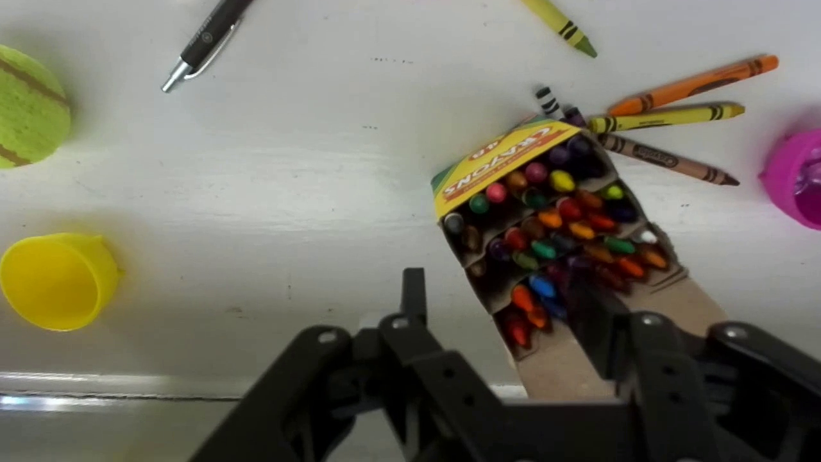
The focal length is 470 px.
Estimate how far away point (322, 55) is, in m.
0.266
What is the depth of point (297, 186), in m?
0.291
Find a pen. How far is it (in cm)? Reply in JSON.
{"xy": [218, 27], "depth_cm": 25.4}
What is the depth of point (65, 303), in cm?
29.7
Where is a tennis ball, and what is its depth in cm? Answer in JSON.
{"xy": [35, 114], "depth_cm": 23.8}
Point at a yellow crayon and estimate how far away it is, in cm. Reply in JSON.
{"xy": [716, 111], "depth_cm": 26.8}
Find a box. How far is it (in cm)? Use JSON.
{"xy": [554, 367], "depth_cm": 18.2}
